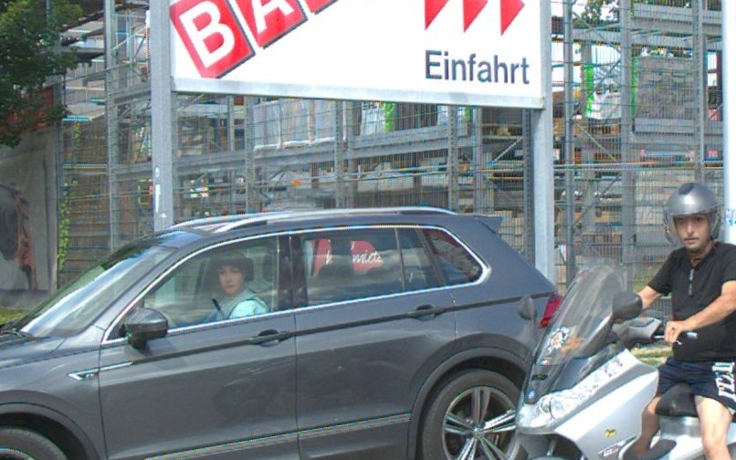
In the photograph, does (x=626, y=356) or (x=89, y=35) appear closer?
(x=626, y=356)

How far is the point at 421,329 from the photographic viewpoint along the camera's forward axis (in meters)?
8.33

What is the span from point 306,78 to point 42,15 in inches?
567

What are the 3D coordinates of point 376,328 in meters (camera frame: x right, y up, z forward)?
(0.05, -0.53, 8.27)

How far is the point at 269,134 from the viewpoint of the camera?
70.1ft

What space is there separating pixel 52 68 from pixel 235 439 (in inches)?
782

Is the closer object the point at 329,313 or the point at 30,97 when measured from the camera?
the point at 329,313

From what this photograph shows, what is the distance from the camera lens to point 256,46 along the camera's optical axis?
1281 cm

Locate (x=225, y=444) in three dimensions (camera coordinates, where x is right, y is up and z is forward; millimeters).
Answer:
(-761, -1089, 7828)

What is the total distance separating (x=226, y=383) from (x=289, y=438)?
18.6 inches

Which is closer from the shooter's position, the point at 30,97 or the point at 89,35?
the point at 30,97

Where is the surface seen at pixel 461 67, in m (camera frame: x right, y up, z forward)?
(0.89, 1.46, 14.02)

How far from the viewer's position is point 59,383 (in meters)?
7.45

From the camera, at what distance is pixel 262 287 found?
8.43m

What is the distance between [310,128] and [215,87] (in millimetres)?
7608

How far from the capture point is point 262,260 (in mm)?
8367

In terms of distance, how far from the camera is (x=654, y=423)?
6.93 metres

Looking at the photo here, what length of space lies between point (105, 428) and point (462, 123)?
31.4ft

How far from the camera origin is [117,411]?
7.61 meters

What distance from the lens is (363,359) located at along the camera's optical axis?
817cm

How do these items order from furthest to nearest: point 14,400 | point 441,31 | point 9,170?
1. point 9,170
2. point 441,31
3. point 14,400

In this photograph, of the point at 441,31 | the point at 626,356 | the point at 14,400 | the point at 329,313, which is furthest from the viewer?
the point at 441,31

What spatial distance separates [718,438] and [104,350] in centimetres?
314
